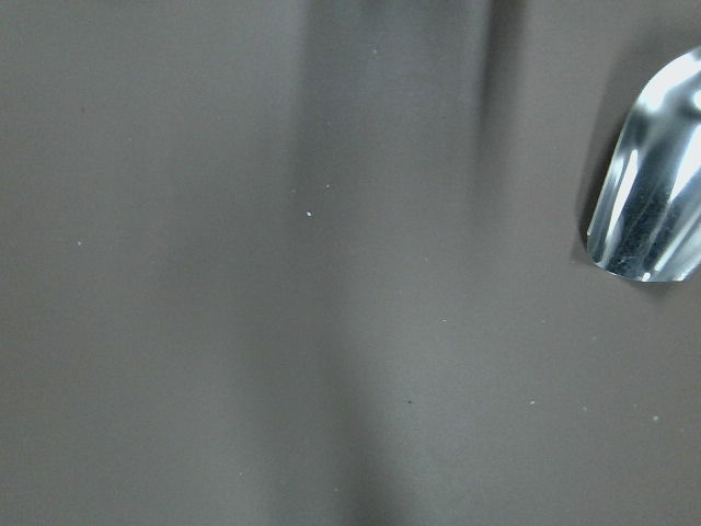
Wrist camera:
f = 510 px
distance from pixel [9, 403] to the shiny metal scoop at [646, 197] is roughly 18.2 in
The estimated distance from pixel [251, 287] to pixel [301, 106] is 5.1 in.
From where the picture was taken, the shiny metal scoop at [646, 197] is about 12.4 in away.
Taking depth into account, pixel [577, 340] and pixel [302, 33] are 11.0 in apart.
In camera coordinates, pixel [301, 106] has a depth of 13.7 in.
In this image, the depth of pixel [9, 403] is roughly 14.6 in.
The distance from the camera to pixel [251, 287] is 14.0 in.
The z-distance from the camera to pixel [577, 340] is 13.5 in.
